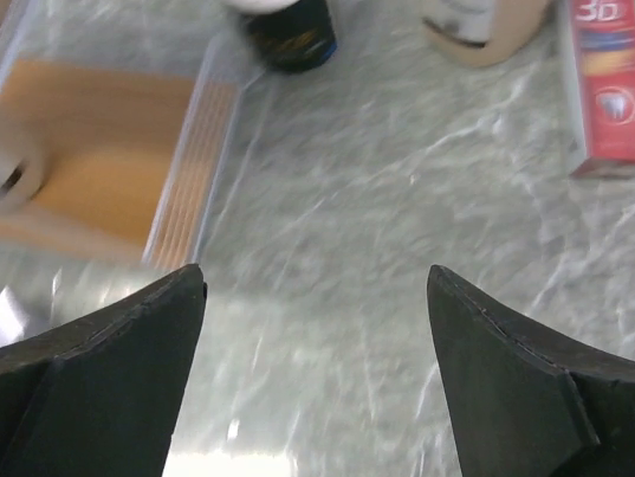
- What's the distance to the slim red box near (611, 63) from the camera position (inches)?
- Around 15 in.
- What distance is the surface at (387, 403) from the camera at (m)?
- Its depth is about 0.38 m.
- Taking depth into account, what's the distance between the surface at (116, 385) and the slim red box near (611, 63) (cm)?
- Looks like 43 cm.
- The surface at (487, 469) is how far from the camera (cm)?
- Around 9 cm.
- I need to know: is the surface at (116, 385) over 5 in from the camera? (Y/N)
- N
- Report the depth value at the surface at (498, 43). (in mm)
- That's 392 mm.
